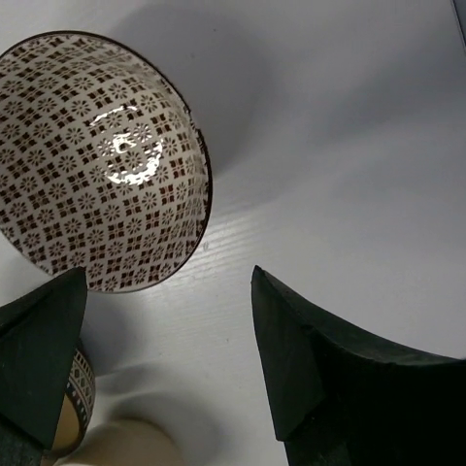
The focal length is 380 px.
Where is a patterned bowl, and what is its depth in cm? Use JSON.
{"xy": [89, 159], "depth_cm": 21.7}
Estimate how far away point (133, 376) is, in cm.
30.3
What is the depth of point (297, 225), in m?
0.212
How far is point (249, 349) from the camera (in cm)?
25.9
